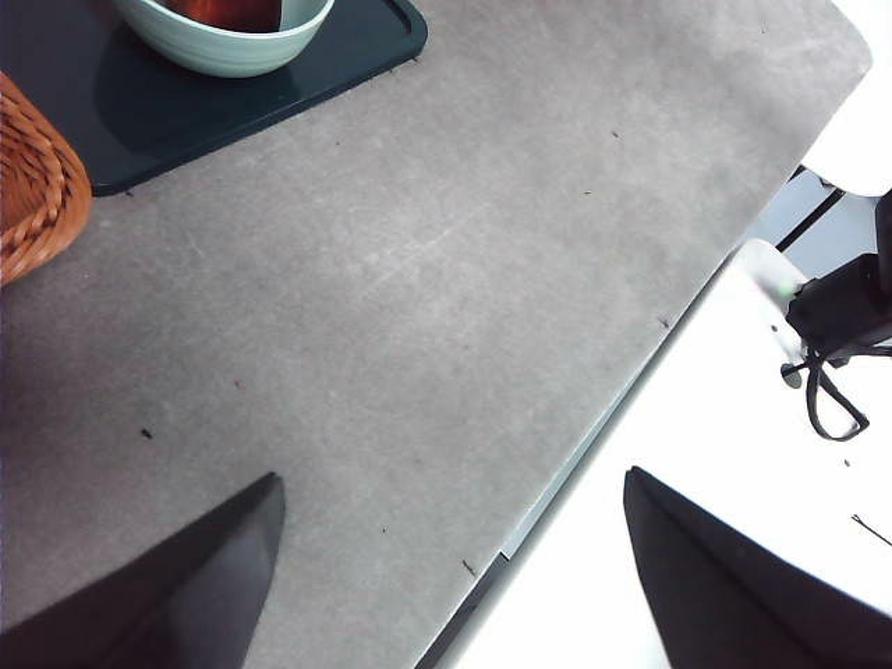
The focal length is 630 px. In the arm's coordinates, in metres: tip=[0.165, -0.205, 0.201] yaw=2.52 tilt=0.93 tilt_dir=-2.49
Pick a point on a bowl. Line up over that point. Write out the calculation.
Bowl: at (209, 49)
Spot straight below the gripper: (306, 604)
Error right in the picture: about -0.083 m
Error up in the picture: about 0.239 m
Picture right, in the arm's axes = (cos(yaw), sin(yaw)) = (cos(2.52), sin(2.52)) = (-0.813, 0.582)
Picture up, in the arm's axes = (-sin(yaw), cos(yaw)) = (-0.582, -0.813)
Move = error right * picture right + error up * picture up = -0.083 * (-0.813, 0.582) + 0.239 * (-0.582, -0.813) = (-0.072, -0.243) m
New position = tip + move = (0.165, -0.205) + (-0.072, -0.243) = (0.093, -0.448) m
Length of the move = sqrt((-0.072)^2 + (-0.243)^2) = 0.253 m
Already lined up (within 0.02 m)? 0.253 >= 0.02, so no
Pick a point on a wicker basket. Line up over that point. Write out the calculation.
Wicker basket: at (45, 184)
Spot straight below the gripper: (306, 604)
Error right in the picture: about -0.122 m
Error up in the picture: about 0.131 m
Picture right, in the arm's axes = (cos(yaw), sin(yaw)) = (cos(2.52), sin(2.52)) = (-0.813, 0.582)
Picture up, in the arm's axes = (-sin(yaw), cos(yaw)) = (-0.582, -0.813)
Move = error right * picture right + error up * picture up = -0.122 * (-0.813, 0.582) + 0.131 * (-0.582, -0.813) = (0.023, -0.178) m
New position = tip + move = (0.165, -0.205) + (0.023, -0.178) = (0.188, -0.383) m
Length of the move = sqrt(0.023^2 + (-0.178)^2) = 0.179 m
Already lined up (within 0.02 m)? 0.179 >= 0.02, so no
